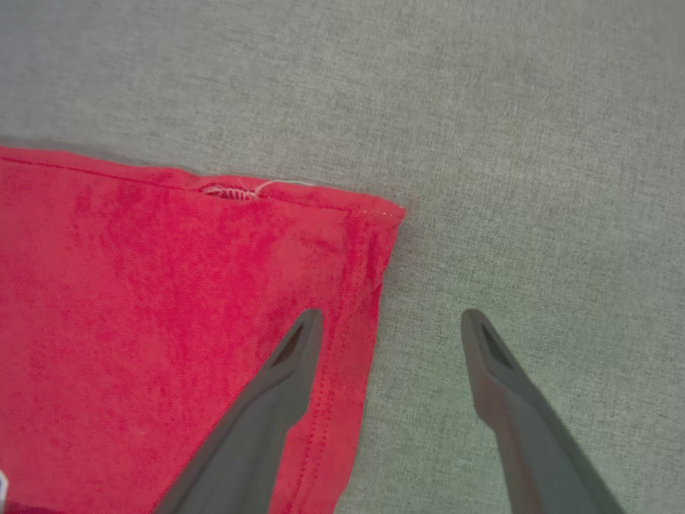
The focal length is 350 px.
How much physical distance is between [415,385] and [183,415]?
9.3cm

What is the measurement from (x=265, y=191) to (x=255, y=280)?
37mm

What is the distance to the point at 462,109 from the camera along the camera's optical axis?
153 millimetres

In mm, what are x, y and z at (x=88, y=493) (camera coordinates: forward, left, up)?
(153, 105, -98)

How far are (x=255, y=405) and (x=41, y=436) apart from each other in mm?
144

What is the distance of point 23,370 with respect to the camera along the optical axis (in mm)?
159

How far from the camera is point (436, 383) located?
0.457 ft

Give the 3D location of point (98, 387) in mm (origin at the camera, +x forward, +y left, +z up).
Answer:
(153, 99, -53)

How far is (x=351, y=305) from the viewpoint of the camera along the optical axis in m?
0.14

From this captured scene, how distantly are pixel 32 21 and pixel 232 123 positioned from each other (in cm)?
12.4

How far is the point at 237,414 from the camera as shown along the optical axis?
7.1 centimetres

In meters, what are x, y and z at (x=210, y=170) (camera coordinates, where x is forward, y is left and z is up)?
(0.160, 0.057, 0.038)

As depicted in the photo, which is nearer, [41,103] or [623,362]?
[623,362]

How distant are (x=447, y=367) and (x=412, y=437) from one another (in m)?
0.03

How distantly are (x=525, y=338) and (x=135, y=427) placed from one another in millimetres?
163

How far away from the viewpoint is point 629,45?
15.2 cm

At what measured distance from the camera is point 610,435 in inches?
5.14

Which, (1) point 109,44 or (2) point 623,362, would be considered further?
(1) point 109,44

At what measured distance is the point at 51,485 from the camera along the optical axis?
15.6 cm

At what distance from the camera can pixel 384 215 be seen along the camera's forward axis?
0.14 meters
